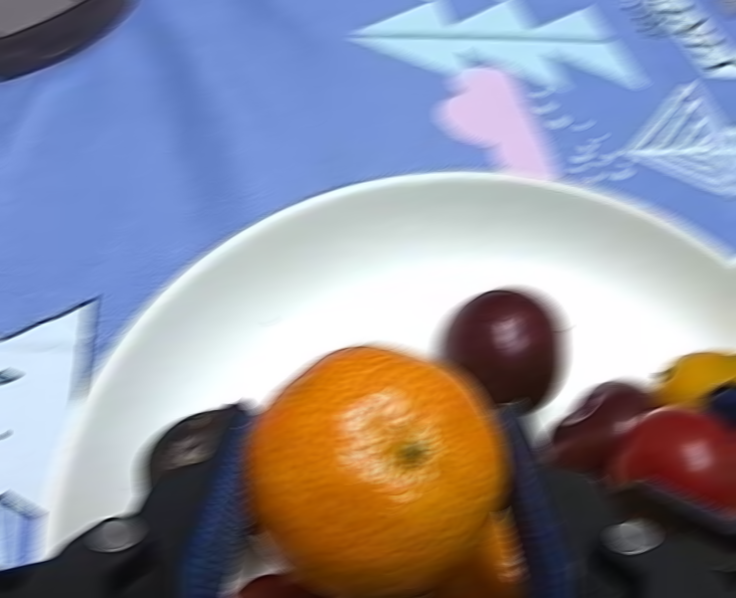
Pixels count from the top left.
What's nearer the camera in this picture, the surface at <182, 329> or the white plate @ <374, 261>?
The surface at <182, 329>, I think.

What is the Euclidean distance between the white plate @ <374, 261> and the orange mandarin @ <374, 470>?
About 12.7 cm.

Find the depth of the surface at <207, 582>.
It's roughly 8.0 cm from the lens.

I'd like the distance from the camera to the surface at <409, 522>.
Approximately 9.1 cm.

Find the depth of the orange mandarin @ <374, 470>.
Roughly 9.2 cm from the viewpoint.

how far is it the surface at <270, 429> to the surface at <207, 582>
Just about 2.9 cm.

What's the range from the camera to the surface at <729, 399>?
I'd say 13.3 cm.

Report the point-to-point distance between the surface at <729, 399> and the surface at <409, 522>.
Around 9.3 cm, point to point.

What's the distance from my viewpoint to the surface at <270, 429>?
Depth: 10.0 cm.

